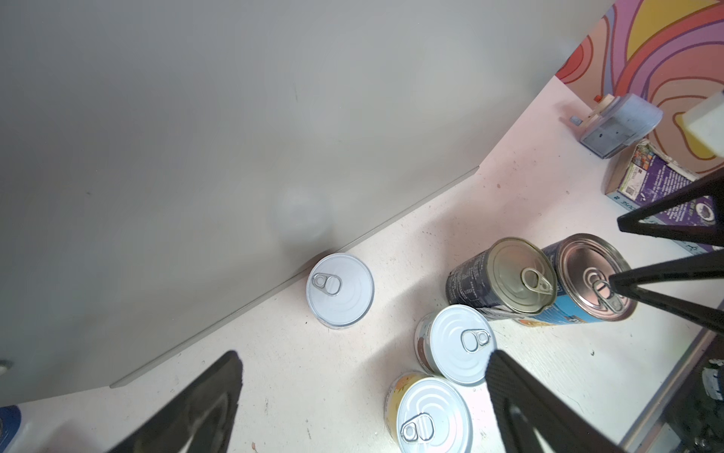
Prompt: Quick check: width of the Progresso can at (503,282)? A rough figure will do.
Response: 9 cm

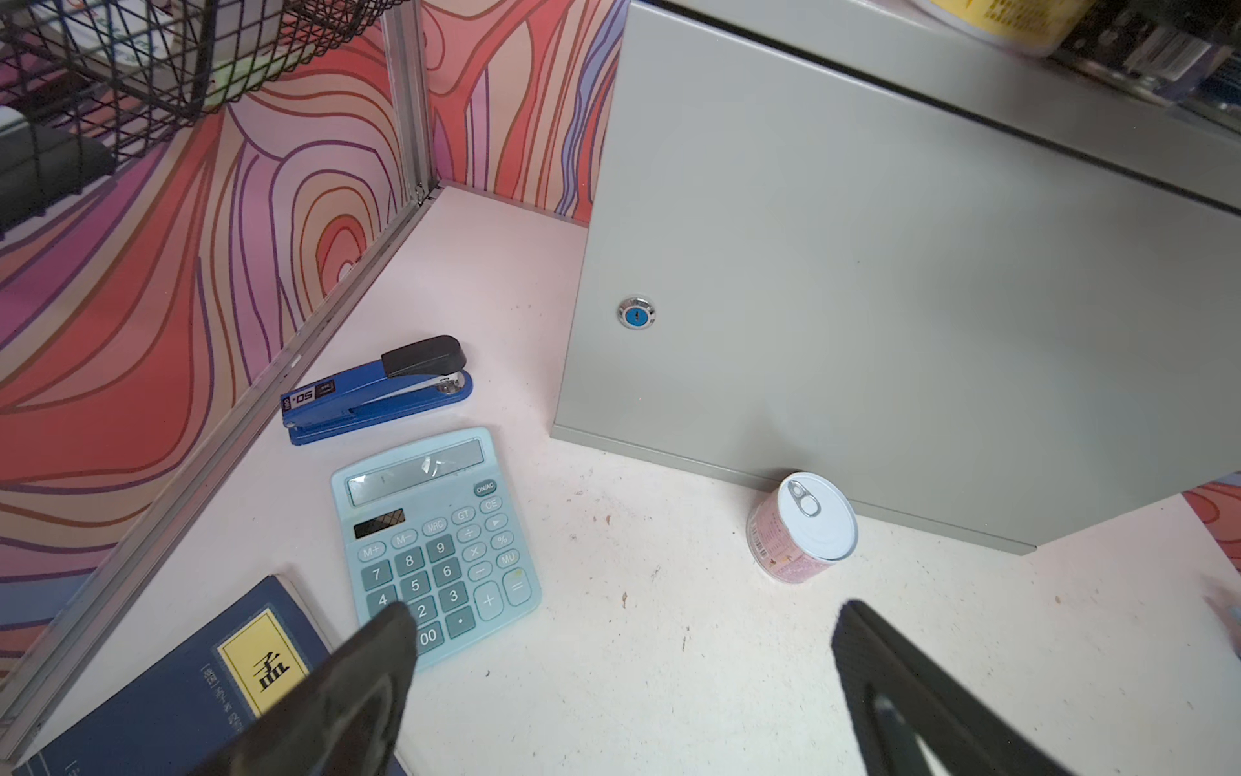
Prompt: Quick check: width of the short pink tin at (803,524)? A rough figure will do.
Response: 9 cm

